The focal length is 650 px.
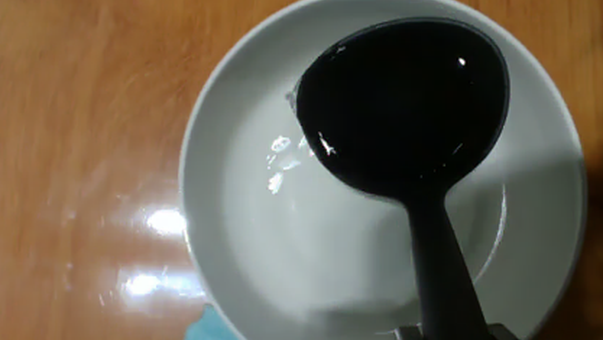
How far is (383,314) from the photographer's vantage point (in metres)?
0.345

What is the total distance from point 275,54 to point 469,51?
0.109m

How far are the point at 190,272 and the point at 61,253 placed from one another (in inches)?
2.69

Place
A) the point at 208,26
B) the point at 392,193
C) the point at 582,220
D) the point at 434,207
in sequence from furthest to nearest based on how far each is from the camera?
the point at 208,26
the point at 582,220
the point at 392,193
the point at 434,207

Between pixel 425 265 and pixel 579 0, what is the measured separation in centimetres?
27.2

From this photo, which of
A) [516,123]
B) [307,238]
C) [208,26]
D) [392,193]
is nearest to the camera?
[392,193]

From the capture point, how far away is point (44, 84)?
0.366m

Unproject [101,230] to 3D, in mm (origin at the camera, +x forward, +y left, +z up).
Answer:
(360, 108, -33)

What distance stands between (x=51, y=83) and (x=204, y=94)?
0.125 m

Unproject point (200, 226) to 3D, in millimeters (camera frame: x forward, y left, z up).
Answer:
(293, 45, -25)

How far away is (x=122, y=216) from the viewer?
36.1cm

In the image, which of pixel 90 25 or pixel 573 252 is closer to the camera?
pixel 573 252

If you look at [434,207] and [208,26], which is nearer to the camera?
[434,207]

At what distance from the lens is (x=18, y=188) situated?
1.182ft

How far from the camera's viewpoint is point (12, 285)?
35.5cm

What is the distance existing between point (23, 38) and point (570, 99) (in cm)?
30.9

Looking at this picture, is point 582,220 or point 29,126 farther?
point 29,126

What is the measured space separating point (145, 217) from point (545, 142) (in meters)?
0.212

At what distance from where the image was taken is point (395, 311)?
34.6 cm

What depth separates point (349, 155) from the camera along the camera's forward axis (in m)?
0.238

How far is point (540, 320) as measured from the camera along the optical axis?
28.6cm

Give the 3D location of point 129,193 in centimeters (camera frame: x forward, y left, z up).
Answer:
(36.3, 9.3, -1.3)

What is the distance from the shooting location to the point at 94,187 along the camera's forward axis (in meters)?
0.362
